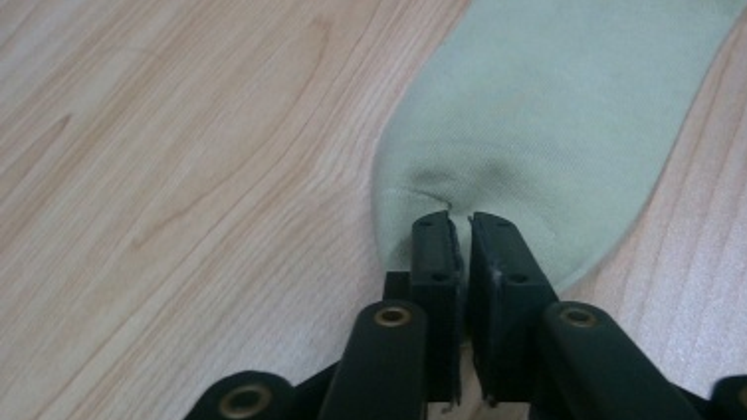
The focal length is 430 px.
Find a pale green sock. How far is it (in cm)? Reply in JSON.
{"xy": [530, 137], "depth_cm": 10.5}
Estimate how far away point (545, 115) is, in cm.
10.9
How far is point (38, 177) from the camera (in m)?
0.142
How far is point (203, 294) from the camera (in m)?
0.120
